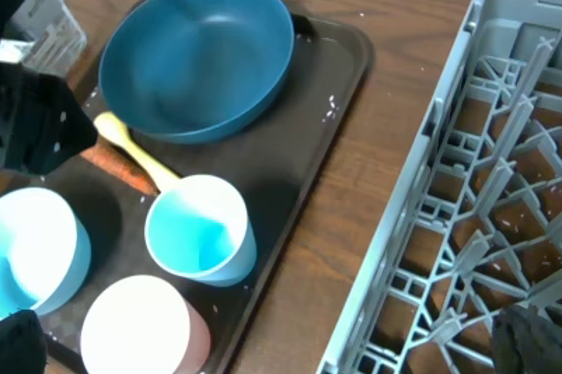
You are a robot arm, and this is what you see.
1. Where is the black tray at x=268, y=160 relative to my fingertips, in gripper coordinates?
right: 6 millimeters, down: 91 millimeters, forward: 332 millimeters
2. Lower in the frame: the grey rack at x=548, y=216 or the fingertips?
the fingertips
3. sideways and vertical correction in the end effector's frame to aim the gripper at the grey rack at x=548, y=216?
right: 222 millimeters, down: 99 millimeters
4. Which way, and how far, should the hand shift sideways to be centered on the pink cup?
left: 76 millimeters
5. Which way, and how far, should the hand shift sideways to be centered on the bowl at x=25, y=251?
left: 232 millimeters
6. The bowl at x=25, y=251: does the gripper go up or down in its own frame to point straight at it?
down
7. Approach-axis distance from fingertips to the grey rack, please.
237 millimeters
